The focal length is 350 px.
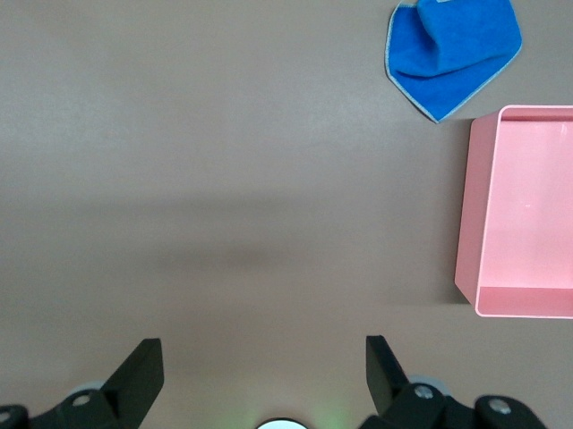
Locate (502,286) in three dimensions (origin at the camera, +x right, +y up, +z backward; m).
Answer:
(0.395, -0.130, -0.633)

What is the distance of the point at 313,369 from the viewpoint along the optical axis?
68.5 centimetres

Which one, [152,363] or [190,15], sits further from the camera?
[190,15]

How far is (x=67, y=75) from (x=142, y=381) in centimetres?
65.8

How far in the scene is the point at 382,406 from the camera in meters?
0.120

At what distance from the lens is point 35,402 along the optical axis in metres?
0.731

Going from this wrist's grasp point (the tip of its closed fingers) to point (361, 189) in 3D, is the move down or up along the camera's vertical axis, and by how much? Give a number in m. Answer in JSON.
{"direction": "up", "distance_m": 0.108}

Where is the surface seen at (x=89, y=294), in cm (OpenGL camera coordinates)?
(-39.4, -15.5, -67.8)

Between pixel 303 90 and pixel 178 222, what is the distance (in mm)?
326

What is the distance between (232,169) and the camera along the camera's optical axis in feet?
2.032

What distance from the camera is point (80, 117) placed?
615 millimetres

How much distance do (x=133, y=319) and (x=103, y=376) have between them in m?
0.152

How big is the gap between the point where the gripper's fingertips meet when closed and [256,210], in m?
0.475

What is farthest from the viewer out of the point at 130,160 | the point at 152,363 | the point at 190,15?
the point at 130,160

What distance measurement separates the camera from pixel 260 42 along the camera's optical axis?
0.578 meters

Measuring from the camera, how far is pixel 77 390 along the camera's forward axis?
0.721m

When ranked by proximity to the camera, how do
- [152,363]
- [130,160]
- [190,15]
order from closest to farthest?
[152,363] < [190,15] < [130,160]

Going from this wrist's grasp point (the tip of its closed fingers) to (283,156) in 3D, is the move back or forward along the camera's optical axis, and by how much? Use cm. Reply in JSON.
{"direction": "forward", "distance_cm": 44.7}

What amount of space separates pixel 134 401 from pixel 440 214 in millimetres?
596

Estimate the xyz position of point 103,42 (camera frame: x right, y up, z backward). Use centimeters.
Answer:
(-31.9, 29.9, -59.1)

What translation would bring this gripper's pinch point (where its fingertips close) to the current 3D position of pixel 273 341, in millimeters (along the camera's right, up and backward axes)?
(-19, -188, -514)

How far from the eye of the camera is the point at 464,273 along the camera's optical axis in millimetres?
595

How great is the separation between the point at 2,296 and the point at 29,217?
0.593 feet

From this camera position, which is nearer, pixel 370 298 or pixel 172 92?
pixel 172 92

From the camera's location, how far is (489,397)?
0.321ft

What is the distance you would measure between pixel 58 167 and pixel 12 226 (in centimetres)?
15.6

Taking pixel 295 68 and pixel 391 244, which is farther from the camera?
pixel 391 244
